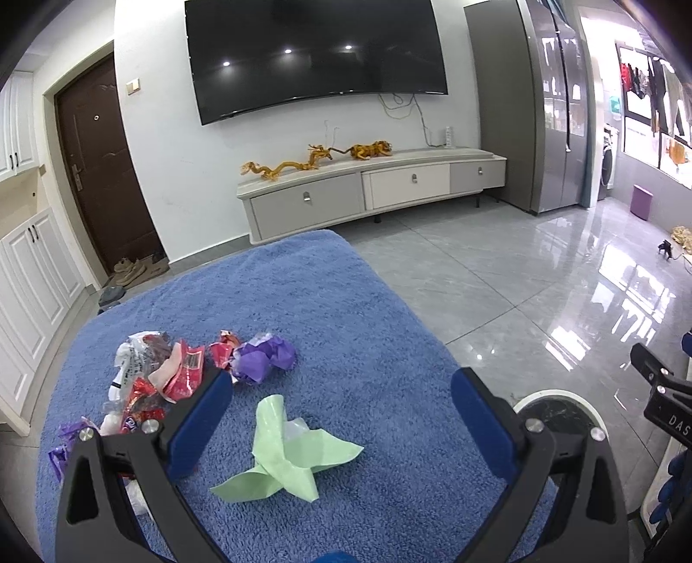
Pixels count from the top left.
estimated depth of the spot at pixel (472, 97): 1465 millimetres
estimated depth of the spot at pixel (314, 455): 153 millimetres
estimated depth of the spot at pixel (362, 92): 1232 millimetres
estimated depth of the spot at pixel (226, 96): 1012 millimetres
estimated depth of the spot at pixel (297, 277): 352 millimetres
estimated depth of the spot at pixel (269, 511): 131 millimetres
